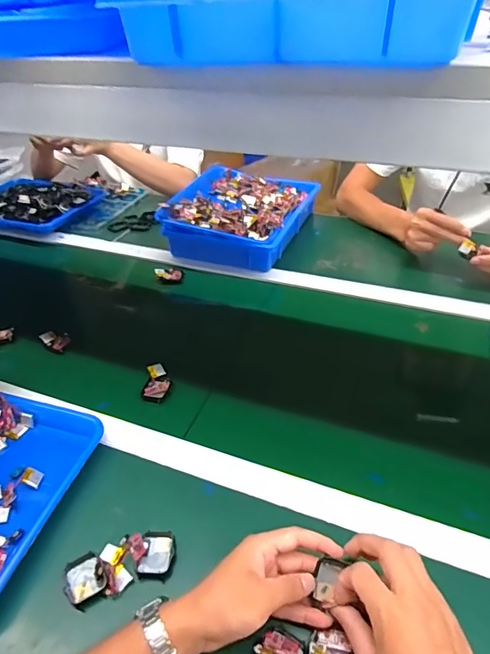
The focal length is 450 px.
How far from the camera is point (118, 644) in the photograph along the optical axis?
341mm

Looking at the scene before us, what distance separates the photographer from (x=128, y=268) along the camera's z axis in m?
1.25

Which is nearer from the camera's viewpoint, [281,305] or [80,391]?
[80,391]

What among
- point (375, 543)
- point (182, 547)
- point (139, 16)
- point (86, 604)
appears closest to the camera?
point (139, 16)

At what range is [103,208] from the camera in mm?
1091

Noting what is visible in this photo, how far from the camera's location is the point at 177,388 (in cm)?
63.5

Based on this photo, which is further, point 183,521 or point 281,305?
point 281,305

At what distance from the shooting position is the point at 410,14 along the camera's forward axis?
0.774 ft

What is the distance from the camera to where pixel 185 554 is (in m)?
0.48

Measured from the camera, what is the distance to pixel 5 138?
151.8 centimetres

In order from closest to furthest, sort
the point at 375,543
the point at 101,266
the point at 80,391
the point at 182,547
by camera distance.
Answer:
the point at 375,543 → the point at 182,547 → the point at 80,391 → the point at 101,266

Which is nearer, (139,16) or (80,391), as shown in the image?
(139,16)

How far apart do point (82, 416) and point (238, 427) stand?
8.00 inches

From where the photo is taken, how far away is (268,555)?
1.278 feet

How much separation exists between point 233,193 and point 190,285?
0.23m

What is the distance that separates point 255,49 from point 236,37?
0.50 inches

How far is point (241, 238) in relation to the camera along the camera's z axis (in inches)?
33.13

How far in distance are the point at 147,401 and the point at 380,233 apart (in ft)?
2.06

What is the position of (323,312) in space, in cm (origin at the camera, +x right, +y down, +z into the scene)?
(15.2, -2.8, 90.3)

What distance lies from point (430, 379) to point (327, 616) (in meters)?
0.92

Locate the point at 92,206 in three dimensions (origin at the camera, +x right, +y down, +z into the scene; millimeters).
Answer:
(-369, -286, 1074)

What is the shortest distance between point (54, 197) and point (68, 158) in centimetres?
24.0

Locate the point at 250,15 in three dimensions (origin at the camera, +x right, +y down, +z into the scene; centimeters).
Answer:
(0.2, -17.1, 25.4)
